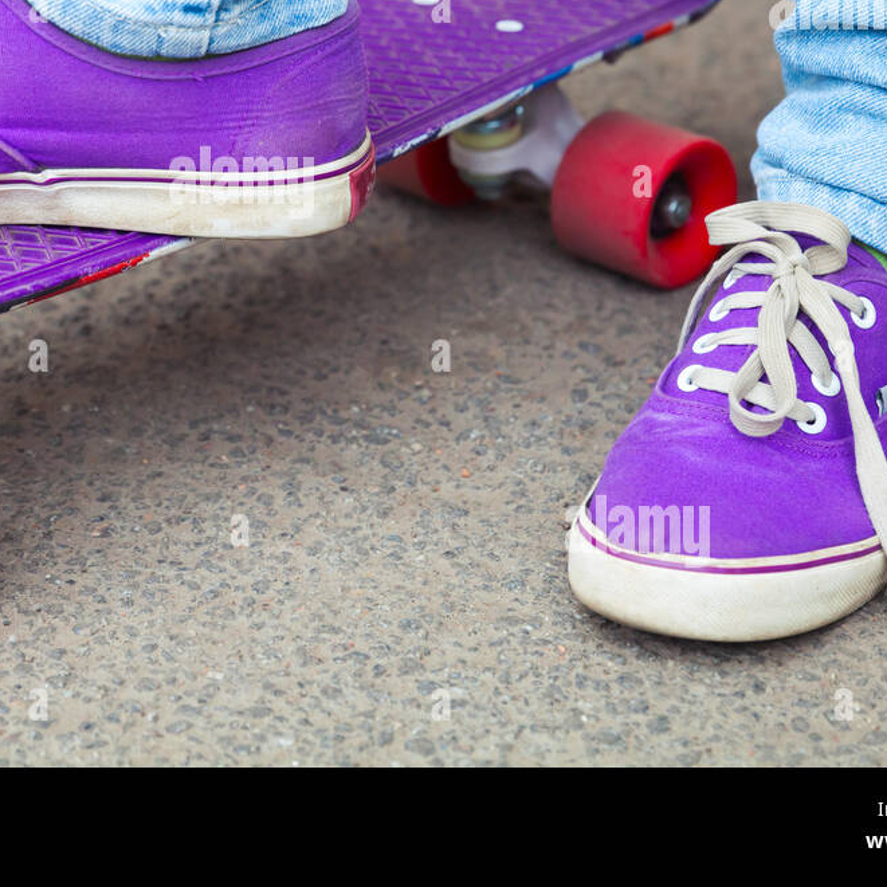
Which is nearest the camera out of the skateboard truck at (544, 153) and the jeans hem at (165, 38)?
the jeans hem
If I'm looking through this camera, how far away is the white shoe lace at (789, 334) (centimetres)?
78.2 centimetres
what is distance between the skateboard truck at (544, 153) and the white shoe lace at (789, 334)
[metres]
0.221 metres
